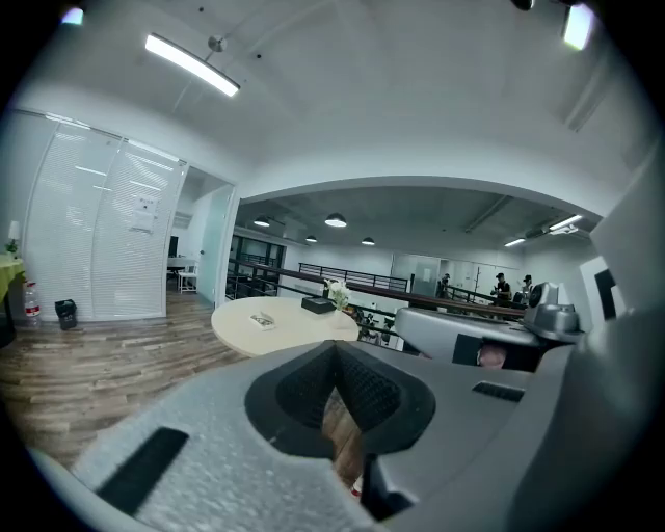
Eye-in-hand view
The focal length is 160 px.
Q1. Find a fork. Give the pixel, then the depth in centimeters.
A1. I don't see a fork.

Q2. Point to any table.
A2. [281, 324]

